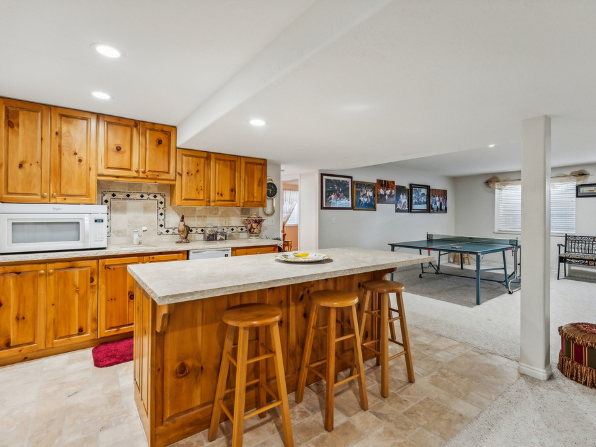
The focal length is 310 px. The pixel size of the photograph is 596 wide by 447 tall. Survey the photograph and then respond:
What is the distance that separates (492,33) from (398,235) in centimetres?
599

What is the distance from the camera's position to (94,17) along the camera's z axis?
1.63m

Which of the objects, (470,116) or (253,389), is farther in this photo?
(470,116)

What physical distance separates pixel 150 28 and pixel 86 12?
0.29 meters

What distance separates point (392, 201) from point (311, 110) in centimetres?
496

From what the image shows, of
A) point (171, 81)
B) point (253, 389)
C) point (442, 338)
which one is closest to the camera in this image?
point (253, 389)

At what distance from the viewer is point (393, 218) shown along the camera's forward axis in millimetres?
6921

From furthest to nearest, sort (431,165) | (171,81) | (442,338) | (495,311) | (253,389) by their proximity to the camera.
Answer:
(431,165), (495,311), (442,338), (171,81), (253,389)

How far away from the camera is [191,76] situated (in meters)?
2.29

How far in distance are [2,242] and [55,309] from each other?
0.68m

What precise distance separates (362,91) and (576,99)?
1506mm

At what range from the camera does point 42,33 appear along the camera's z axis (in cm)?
177

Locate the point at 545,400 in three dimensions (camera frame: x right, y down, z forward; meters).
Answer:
(1.68, 1.20, 2.03)

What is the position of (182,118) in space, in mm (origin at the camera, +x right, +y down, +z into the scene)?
(-1196, -1094, 3258)

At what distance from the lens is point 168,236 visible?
391cm

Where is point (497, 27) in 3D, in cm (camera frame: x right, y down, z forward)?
(86, -84, 129)

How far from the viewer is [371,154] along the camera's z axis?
4.11 metres

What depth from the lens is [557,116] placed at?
2396 mm

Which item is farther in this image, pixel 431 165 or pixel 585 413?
pixel 431 165

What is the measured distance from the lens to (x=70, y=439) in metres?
1.75

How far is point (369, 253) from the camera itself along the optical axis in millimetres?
2666

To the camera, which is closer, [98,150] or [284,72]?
[284,72]

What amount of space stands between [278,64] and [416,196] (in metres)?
6.30
